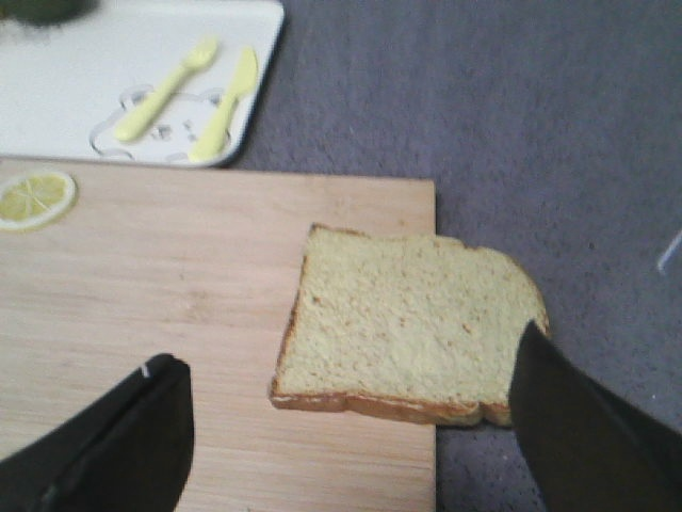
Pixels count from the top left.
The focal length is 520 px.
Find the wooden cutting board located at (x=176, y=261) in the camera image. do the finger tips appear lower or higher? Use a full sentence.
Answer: The finger tips are lower in the camera image.
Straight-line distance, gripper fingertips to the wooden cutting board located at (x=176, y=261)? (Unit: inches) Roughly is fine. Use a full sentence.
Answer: Right now, the wooden cutting board located at (x=176, y=261) is 10 inches from the gripper tips.
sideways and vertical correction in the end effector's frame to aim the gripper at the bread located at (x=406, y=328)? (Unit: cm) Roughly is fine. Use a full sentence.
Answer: The sideways and vertical offset from the gripper's axis to the bread located at (x=406, y=328) is 3 centimeters right and 7 centimeters down.
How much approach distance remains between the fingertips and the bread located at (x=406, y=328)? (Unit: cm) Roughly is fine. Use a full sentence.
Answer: The approach depth from the fingertips to the bread located at (x=406, y=328) is about 16 centimeters.
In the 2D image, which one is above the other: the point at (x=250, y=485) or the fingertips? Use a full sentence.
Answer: In the 2D image, the fingertips are above the point at (x=250, y=485).
